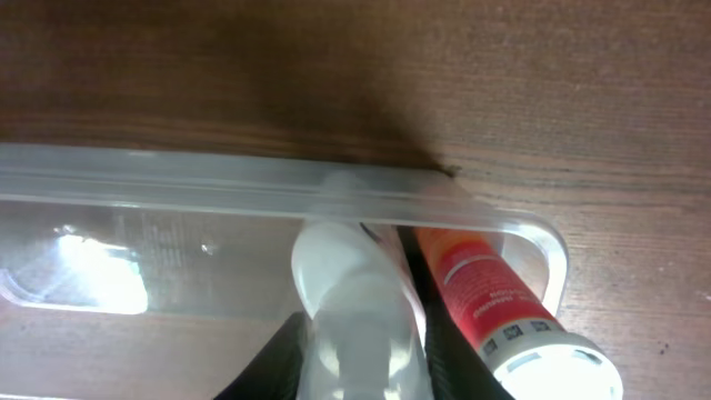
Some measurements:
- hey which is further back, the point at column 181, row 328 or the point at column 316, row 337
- the point at column 181, row 328
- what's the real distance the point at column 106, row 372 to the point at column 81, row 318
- around 4.8 centimeters
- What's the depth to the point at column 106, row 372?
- around 26.3 centimeters
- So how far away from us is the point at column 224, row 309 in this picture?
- around 24.4 centimeters
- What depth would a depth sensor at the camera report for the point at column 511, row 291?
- around 10.3 centimeters
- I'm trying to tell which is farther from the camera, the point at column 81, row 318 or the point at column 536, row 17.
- the point at column 81, row 318
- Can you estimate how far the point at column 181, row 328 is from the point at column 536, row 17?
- around 29.0 centimeters
